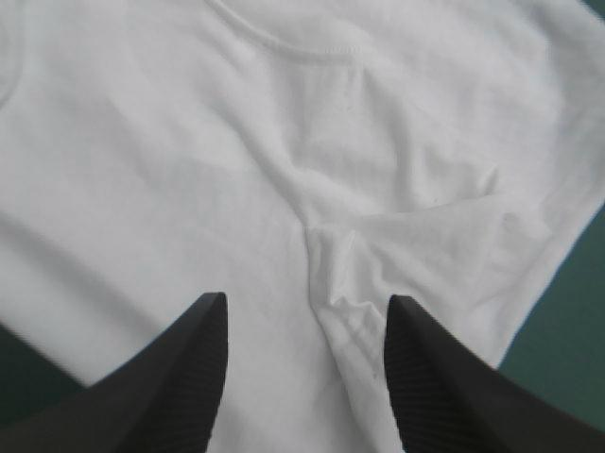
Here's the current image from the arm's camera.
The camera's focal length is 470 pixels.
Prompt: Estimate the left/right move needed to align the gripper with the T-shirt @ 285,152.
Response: Left by 1.1 centimeters.

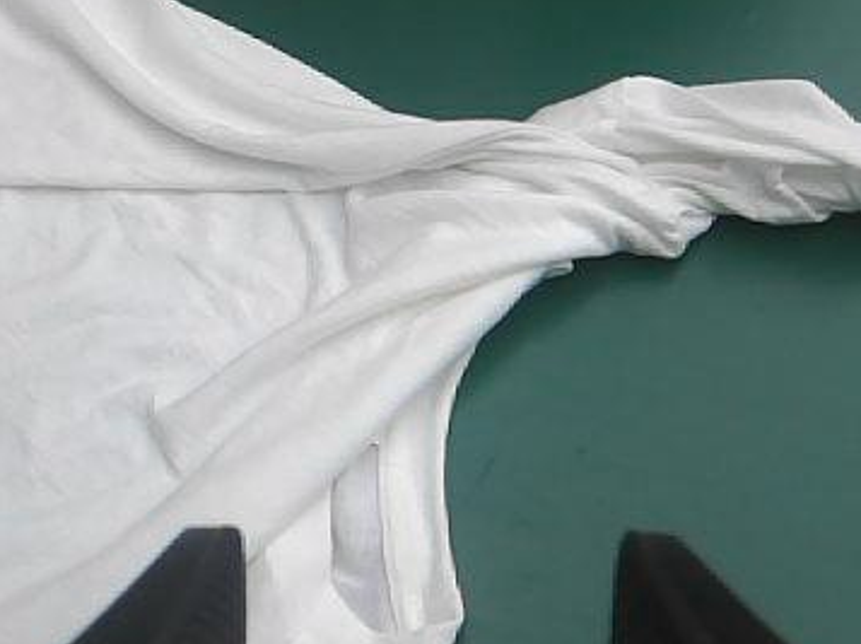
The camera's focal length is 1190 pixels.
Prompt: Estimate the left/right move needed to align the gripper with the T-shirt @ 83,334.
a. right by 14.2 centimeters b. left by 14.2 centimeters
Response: b. left by 14.2 centimeters

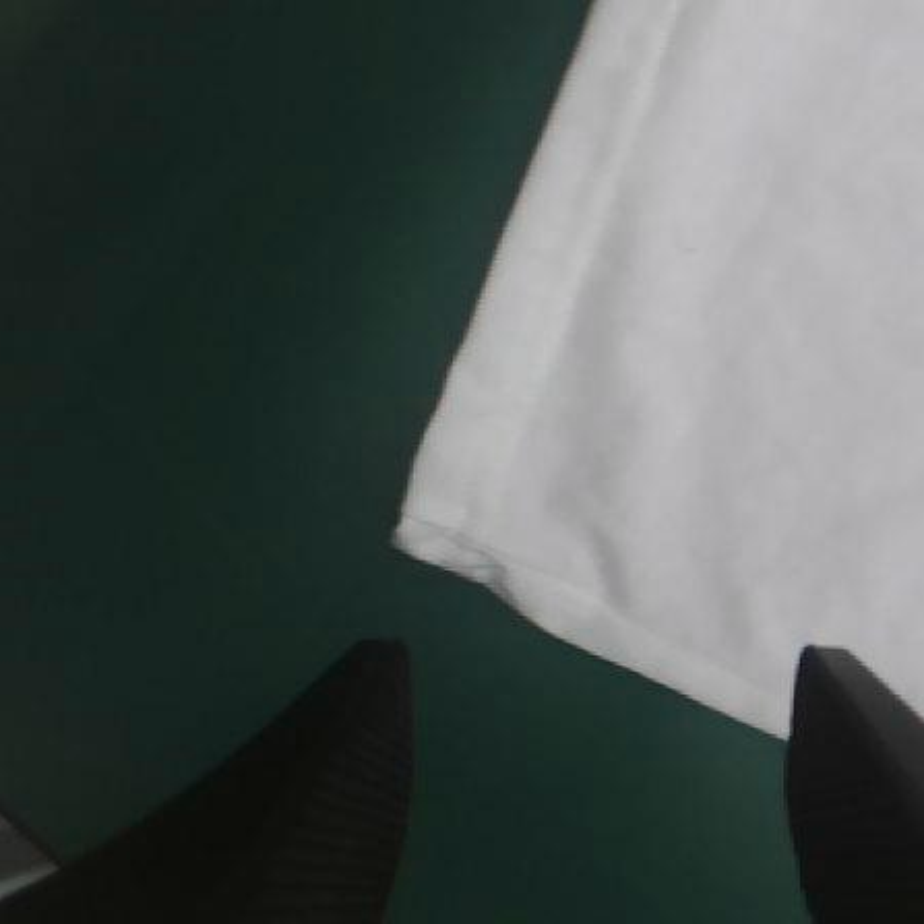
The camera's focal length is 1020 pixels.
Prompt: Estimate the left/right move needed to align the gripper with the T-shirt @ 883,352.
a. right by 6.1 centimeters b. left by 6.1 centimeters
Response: a. right by 6.1 centimeters

